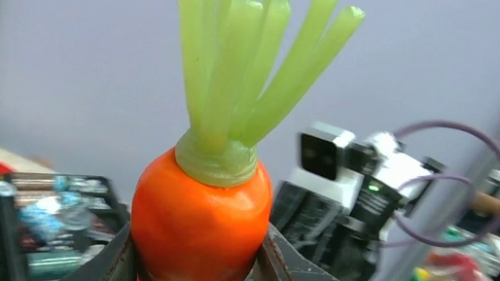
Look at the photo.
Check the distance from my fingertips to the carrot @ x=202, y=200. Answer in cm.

4.1 cm

